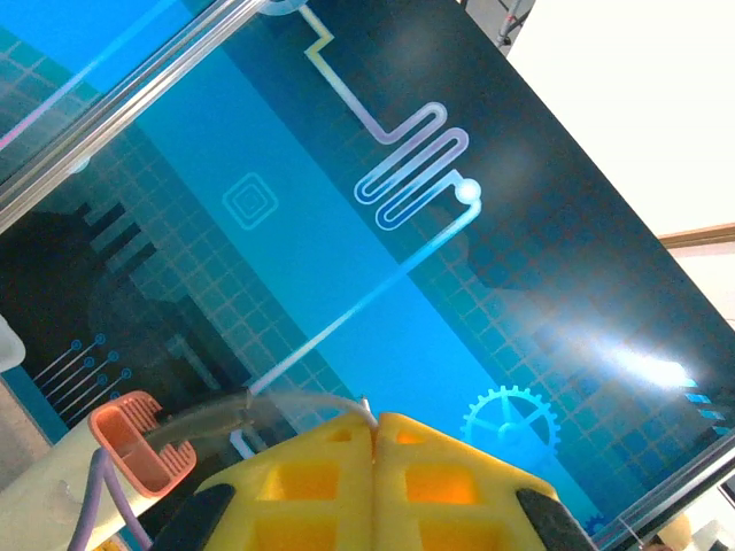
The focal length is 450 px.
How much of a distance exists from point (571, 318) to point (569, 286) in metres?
0.050

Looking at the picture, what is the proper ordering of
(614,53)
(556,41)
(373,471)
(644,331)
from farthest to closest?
1. (556,41)
2. (614,53)
3. (644,331)
4. (373,471)

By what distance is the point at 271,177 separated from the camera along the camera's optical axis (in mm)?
725

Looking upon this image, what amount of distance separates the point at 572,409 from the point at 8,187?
38.21 inches

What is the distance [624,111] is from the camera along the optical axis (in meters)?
2.311

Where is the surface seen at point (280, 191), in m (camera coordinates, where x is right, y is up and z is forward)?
(-0.140, 0.136, 0.724)

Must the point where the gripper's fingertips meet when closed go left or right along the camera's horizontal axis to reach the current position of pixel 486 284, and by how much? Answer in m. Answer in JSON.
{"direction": "right", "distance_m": 0.185}

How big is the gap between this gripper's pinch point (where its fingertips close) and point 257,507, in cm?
3.8

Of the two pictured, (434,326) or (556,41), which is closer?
(434,326)

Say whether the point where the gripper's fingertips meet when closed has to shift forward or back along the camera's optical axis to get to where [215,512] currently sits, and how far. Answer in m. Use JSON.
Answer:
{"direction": "back", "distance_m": 0.036}

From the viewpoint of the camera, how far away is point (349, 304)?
716 mm

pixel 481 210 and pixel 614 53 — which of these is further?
pixel 614 53

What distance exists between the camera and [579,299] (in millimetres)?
688

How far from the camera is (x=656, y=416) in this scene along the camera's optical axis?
26.77 inches

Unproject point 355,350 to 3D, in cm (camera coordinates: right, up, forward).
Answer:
(-1.9, -12.1, 71.6)

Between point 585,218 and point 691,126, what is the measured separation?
188.5 centimetres

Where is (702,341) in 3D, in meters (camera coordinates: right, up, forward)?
(0.510, -0.101, 0.673)

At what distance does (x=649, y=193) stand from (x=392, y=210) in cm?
250.1

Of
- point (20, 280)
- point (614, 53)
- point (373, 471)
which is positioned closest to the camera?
point (373, 471)

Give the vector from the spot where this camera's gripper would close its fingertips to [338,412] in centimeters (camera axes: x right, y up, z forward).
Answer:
(-4.8, -18.7, 62.3)

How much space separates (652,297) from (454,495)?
2.427 feet

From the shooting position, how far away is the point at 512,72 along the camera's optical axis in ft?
2.280

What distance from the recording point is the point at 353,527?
0.180 ft

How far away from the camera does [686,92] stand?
6.370ft

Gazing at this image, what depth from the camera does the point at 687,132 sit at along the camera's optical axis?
6.824 feet

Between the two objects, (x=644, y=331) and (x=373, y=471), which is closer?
(x=373, y=471)

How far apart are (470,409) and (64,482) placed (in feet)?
1.785
